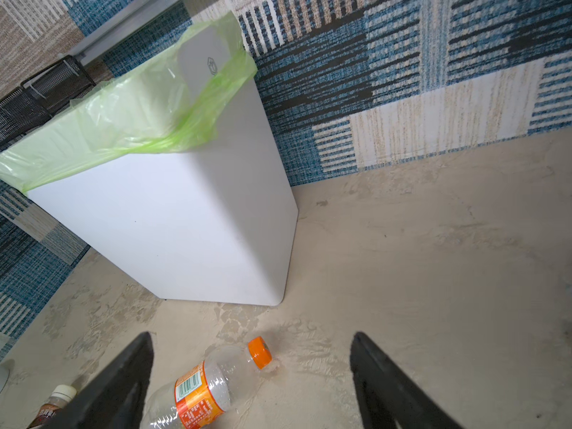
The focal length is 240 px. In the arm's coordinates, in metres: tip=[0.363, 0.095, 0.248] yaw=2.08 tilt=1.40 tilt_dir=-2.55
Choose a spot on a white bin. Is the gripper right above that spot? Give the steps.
White bin: pixel (173, 230)
Spot straight below the gripper: below the picture
Gap right in the picture ≈ -0.116 m
Gap up in the picture ≈ 0.164 m
Picture right, in the arm's axes = (cos(yaw), sin(yaw)) = (cos(2.08), sin(2.08)) = (-0.487, 0.873)
Picture up, in the arm's axes = (-sin(yaw), cos(yaw)) = (-0.873, -0.487)
Move = gap right · picture right + gap up · picture up = -0.116 · (-0.487, 0.873) + 0.164 · (-0.873, -0.487) = (-0.087, -0.181) m
New position = tip + move = (0.363, 0.095) + (-0.087, -0.181) = (0.276, -0.086) m
Distance to move = √((-0.087)² + (-0.181)²) = 0.201 m
Lined up (within 0.02 m)? 0.201 ≥ 0.02, so no
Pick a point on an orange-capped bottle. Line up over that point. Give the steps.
Orange-capped bottle: pixel (206, 386)
Spot straight below the gripper: below the picture
Gap right in the picture ≈ -0.130 m
Gap up in the picture ≈ 0.059 m
Picture right, in the arm's axes = (cos(yaw), sin(yaw)) = (cos(2.08), sin(2.08)) = (-0.487, 0.873)
Picture up, in the arm's axes = (-sin(yaw), cos(yaw)) = (-0.873, -0.487)
Move = gap right · picture right + gap up · picture up = -0.130 · (-0.487, 0.873) + 0.059 · (-0.873, -0.487) = (0.012, -0.142) m
New position = tip + move = (0.363, 0.095) + (0.012, -0.142) = (0.375, -0.047) m
Distance to move = √(0.012² + (-0.142)²) = 0.143 m
Lined up before moving (within 0.02 m)? 0.143 ≥ 0.02, so no
